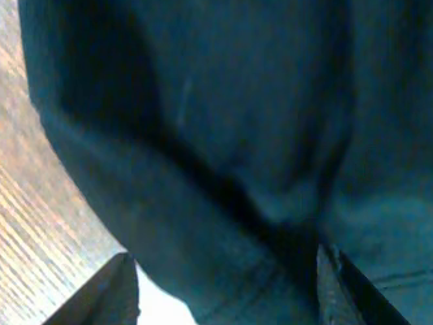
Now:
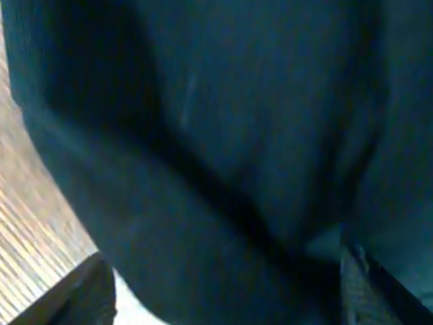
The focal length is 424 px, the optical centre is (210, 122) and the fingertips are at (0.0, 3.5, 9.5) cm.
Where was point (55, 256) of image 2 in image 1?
[65, 242]
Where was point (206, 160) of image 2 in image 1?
[200, 155]
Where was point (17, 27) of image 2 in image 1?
[35, 40]
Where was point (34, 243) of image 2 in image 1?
[46, 230]
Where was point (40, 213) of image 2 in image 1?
[51, 202]
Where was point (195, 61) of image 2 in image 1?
[190, 69]
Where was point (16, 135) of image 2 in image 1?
[30, 133]
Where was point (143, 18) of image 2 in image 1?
[146, 29]
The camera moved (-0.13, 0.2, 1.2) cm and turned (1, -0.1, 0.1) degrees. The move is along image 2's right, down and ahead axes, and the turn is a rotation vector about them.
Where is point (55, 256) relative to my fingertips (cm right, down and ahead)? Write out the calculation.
Match in image 1: (65, 242)
Lens distortion: small, but the shift is too small to rely on once the turn is undone
Depth by eye ≈ 11.0 cm
Right of the camera = (x - centre x) · depth / focal length = (55 - 210) · 11.0 / 424 = -4.0 cm
Down from the camera = (y - centre y) · depth / focal length = (256 - 122) · 11.0 / 424 = 3.5 cm
From the fingertips = (right, down, depth) - fingertips = (-4.0, 3.5, 11.0) - (0.0, 3.5, 9.5) = (-4.0, 0.0, 1.5) cm
Between the fingers? maybe
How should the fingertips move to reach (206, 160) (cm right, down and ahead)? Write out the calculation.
Match in image 1: (200, 155)
Lens distortion: small
With the camera's turn undone = (200, 155) rotated by (-1, 0.1, -0.1) degrees = (201, 162)
Parallax in x = 201 - 206 = -5 px, too small to triangulate
Depth by eye ≈ 10.1 cm
Right of the camera = (x - centre x) · depth / focal length = (206 - 210) · 10.1 / 424 = -0.1 cm
Down from the camera = (y - centre y) · depth / focal length = (160 - 122) · 10.1 / 424 = 0.9 cm
From the fingertips = (right, down, depth) - fingertips = (-0.1, 0.9, 10.1) - (0.0, 3.5, 9.5) = (-0.1, -2.6, 0.6) cm
Between the fingers? no
